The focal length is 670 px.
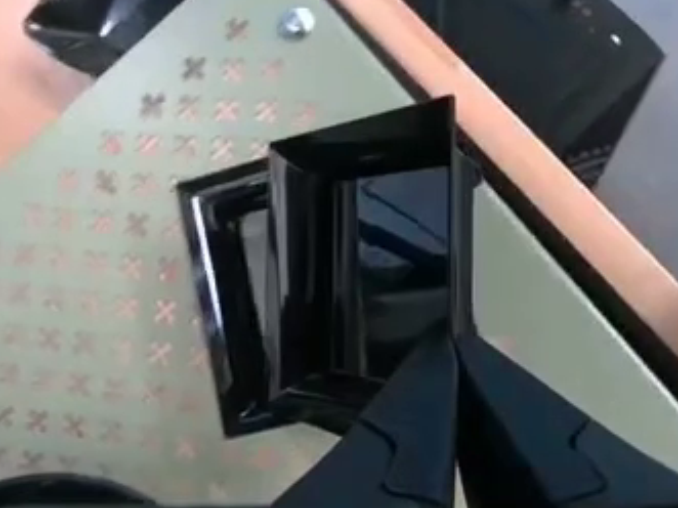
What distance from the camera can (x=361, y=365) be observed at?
0.148 m

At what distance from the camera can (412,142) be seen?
5.45 inches

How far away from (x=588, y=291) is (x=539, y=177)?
5.6 centimetres

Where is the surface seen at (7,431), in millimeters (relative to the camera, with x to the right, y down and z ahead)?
(-89, 48, 188)

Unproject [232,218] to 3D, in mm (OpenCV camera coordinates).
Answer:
(-25, -9, 164)

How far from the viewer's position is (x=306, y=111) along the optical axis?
0.175 m

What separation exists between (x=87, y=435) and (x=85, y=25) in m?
0.257

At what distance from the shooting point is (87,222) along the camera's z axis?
19.0 centimetres

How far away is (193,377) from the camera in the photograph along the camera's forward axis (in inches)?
6.88

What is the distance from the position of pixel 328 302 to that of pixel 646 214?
3.528ft

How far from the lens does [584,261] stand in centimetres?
28.4

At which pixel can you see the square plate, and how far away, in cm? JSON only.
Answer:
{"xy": [324, 289], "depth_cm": 15.3}

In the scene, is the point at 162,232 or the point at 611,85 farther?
the point at 611,85

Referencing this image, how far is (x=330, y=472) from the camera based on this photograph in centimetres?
6.3

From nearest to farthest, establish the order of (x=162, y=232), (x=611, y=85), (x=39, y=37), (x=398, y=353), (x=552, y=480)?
1. (x=552, y=480)
2. (x=398, y=353)
3. (x=162, y=232)
4. (x=39, y=37)
5. (x=611, y=85)

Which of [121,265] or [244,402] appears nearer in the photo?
[244,402]

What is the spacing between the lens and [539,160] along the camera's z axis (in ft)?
0.965

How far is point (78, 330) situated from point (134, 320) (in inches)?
0.66
